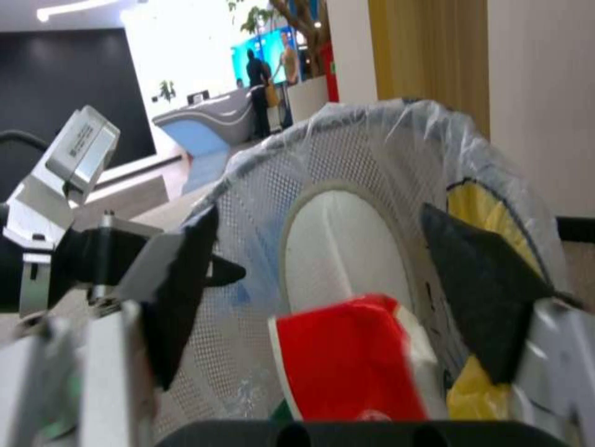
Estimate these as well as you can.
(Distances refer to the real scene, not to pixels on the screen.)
Euclidean distance the spot at <563, 182> to the spot at <475, 52>:
50.8cm
closest to lens, the spot at <473, 84> or the spot at <563, 182>:
the spot at <473, 84>
the spot at <475, 52> distance from viewpoint:
46.8cm
the spot at <82, 180> camera distance:
16.0cm
depth at the spot at <500, 117>:
81.7cm
